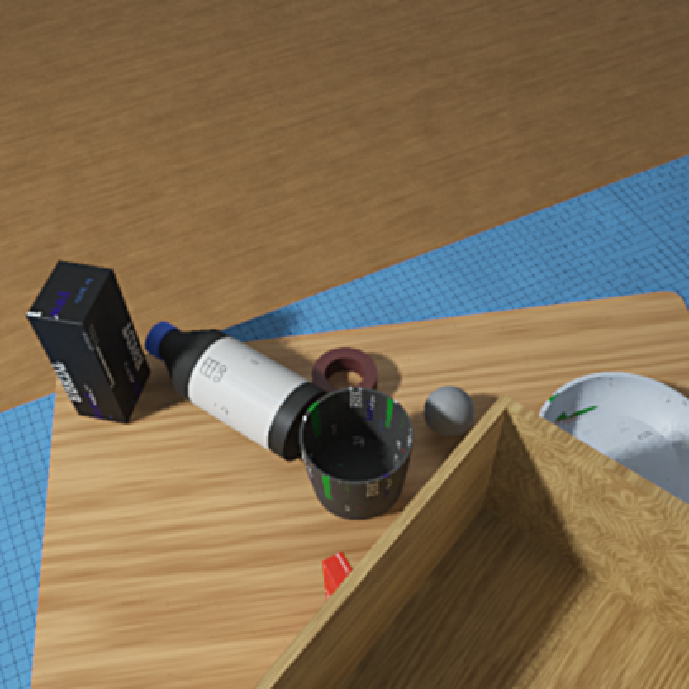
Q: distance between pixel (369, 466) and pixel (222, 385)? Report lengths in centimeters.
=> 13 cm
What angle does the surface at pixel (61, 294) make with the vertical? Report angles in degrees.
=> 90°
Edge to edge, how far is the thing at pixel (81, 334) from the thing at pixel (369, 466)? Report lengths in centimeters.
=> 15 cm
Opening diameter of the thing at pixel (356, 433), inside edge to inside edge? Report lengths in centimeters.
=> 8 cm
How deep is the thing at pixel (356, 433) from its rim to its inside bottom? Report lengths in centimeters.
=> 6 cm
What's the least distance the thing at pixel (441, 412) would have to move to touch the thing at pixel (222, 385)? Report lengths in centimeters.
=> 7 cm
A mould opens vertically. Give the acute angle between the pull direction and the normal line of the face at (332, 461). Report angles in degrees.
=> 0°
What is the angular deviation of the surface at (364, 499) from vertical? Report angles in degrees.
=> 5°
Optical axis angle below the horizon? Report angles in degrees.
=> 51°
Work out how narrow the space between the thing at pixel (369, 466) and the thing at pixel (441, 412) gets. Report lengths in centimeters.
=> 3 cm
